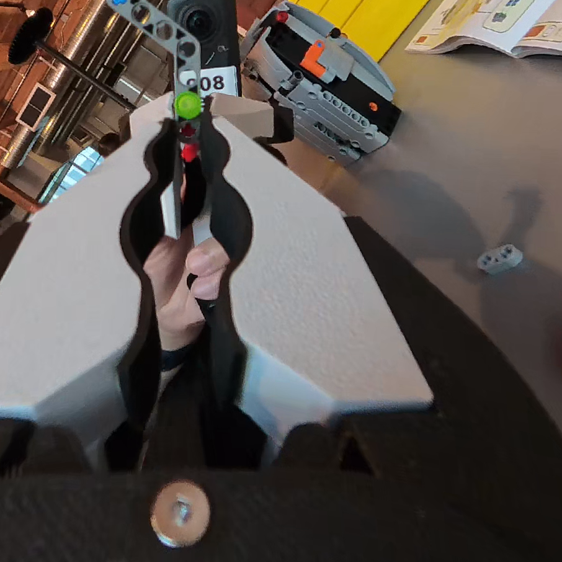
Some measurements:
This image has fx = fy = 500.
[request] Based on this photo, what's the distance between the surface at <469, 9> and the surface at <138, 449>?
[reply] Around 0.357m
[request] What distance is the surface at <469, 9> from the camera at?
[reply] Around 0.306m
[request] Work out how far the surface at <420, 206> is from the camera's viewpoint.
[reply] Around 0.269m
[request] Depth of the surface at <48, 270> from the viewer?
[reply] Around 0.080m
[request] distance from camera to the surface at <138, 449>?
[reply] Around 0.360m
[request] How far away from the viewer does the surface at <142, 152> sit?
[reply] Around 0.109m
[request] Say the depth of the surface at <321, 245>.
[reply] Around 0.093m
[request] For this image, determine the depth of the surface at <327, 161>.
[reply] Around 0.443m
